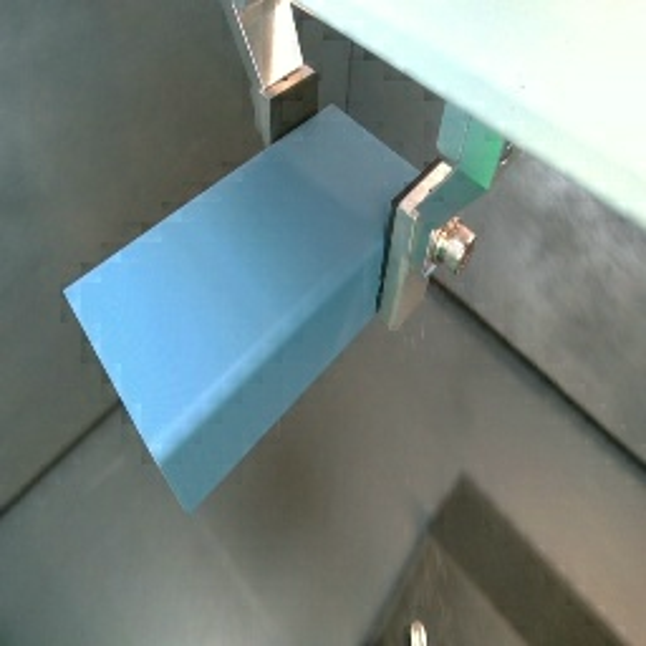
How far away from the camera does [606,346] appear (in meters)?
0.308

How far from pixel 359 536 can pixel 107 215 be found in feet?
0.793

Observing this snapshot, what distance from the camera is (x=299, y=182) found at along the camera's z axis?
0.135 metres

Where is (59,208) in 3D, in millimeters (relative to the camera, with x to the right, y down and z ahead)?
(-169, -58, 258)

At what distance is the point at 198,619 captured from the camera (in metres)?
0.240

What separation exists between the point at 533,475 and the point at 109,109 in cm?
36.7

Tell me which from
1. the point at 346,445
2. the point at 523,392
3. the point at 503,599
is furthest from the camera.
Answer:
the point at 523,392

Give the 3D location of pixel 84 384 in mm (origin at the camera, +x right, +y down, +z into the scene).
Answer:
(-162, 31, 275)

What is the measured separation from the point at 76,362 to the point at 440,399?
0.271 metres

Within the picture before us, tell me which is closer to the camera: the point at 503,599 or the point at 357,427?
the point at 503,599

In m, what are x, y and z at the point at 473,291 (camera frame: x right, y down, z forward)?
(0.139, -0.023, 0.348)

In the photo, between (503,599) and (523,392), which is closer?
(503,599)

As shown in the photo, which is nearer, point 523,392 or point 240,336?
point 240,336

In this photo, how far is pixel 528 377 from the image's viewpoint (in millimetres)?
335

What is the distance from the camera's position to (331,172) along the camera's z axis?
13.7 cm

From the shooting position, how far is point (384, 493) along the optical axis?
0.283 m

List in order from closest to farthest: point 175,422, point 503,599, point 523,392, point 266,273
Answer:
1. point 175,422
2. point 266,273
3. point 503,599
4. point 523,392

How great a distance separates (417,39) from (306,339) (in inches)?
2.52

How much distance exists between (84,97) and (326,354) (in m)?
0.239

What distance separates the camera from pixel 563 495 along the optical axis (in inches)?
11.52

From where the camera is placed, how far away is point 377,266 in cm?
12.8

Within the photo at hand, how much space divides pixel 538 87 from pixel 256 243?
0.080 meters

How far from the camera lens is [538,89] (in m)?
0.061
